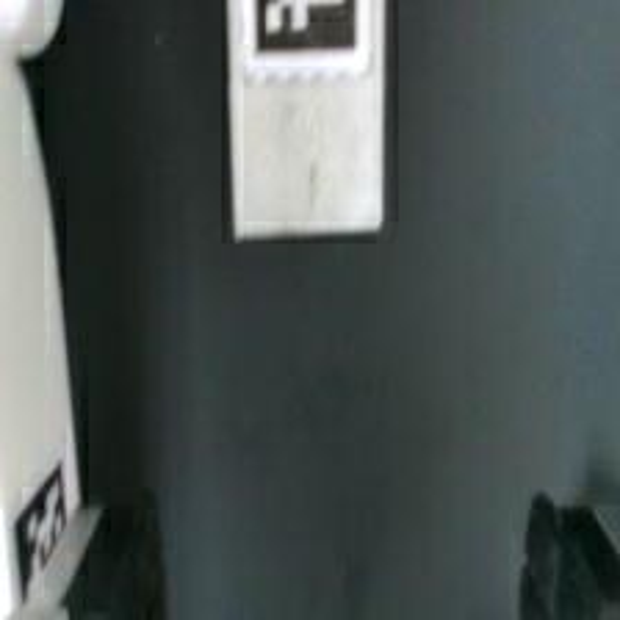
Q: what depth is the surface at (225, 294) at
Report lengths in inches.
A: The surface at (225, 294) sits about 4.8 inches away.
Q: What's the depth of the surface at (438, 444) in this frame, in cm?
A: 12.9 centimeters.
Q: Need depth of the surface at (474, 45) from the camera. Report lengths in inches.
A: Looks like 4.5 inches.
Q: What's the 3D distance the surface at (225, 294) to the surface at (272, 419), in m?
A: It's about 0.025 meters.
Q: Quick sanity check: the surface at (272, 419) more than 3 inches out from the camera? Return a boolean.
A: True
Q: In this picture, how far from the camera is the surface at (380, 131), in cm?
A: I'd estimate 8.8 centimeters.
